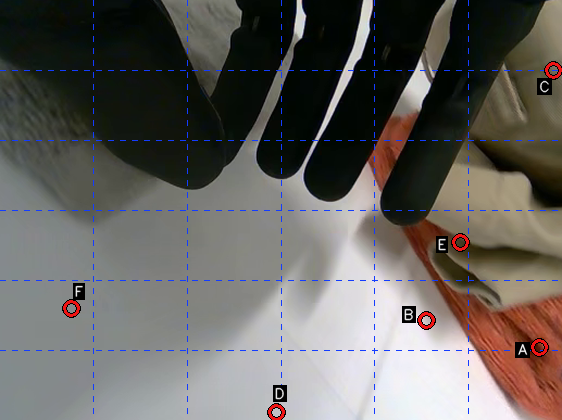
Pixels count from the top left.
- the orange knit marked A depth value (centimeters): 21.7
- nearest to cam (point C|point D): point D
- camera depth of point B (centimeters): 21.0
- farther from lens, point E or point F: point E
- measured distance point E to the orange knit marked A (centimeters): 8.4
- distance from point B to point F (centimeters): 16.6
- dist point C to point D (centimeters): 15.8
